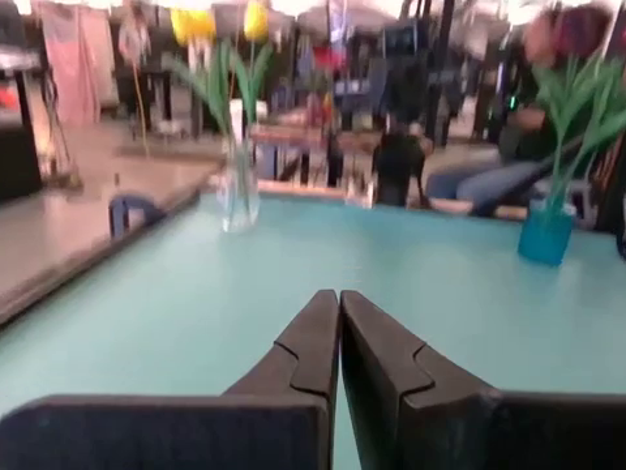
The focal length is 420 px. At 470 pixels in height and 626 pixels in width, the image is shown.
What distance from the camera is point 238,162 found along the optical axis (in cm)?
65.7

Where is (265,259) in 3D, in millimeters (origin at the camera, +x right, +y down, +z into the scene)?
(-66, 34, 584)

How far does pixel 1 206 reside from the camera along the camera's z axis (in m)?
3.170

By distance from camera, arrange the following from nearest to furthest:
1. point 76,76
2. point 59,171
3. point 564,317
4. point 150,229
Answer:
point 564,317
point 150,229
point 59,171
point 76,76

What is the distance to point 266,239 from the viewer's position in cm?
64.8

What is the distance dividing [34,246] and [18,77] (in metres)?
2.038

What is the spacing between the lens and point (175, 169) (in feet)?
14.939

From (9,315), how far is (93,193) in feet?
11.900

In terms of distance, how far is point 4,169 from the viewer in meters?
3.162

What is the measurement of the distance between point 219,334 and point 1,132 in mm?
3613

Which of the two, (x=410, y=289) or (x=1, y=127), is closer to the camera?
(x=410, y=289)

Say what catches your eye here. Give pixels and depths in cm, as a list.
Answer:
- small blue vase [548, 235]: 61.8 cm

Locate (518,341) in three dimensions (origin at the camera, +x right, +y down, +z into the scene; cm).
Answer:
(21.2, 11.0, 43.8)

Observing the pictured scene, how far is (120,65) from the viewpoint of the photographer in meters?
5.164

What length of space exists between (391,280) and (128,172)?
4314 millimetres

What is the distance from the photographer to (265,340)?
415mm

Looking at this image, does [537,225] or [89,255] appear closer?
[89,255]

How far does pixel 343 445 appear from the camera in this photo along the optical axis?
0.303 m
